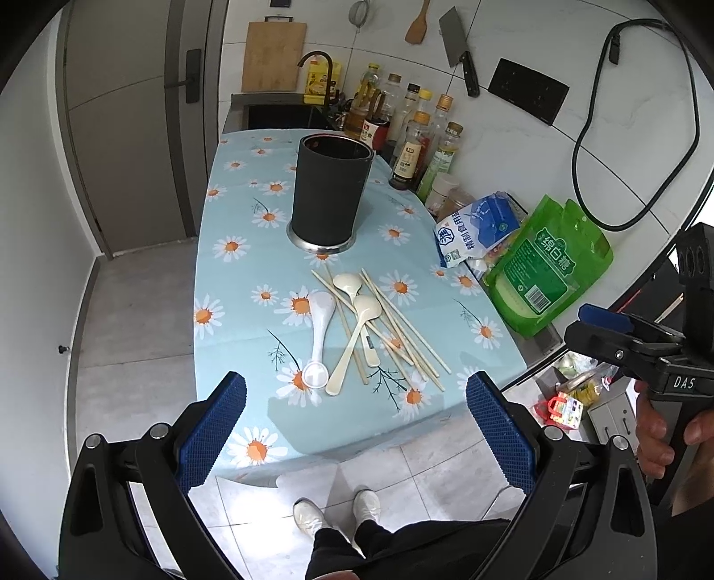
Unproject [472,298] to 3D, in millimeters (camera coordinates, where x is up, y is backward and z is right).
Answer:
(0, -451, 197)

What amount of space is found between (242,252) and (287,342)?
6.90 inches

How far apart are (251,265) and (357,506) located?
987 mm

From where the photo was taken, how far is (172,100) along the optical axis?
2.649 feet

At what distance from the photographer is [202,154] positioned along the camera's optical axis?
1.11 meters

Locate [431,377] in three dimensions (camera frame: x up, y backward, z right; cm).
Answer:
(-10.3, -34.1, 9.4)

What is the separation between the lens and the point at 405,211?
1.872 feet

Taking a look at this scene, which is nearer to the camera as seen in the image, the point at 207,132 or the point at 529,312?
the point at 529,312

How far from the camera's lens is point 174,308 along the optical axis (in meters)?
1.23

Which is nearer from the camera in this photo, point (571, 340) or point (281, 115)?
point (571, 340)

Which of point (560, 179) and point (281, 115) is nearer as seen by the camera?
point (560, 179)

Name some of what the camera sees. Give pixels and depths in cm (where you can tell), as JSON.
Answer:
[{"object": "green sugar bag", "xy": [545, 267], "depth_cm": 36.5}, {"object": "dark cylindrical utensil holder", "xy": [331, 189], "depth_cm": 35.3}, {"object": "door", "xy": [125, 134]}, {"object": "daisy-print tablecloth", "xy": [241, 285], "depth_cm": 36.5}, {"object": "blue-white salt bag", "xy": [478, 227], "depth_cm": 46.8}, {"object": "sink", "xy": [286, 113], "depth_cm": 102.6}]

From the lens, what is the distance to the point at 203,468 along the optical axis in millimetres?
68

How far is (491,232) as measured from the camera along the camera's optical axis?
43.8cm

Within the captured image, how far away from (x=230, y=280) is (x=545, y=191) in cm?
53.4

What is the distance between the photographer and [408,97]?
1.892 feet

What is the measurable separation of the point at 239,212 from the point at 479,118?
0.53 meters

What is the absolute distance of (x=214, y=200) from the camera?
0.47 meters
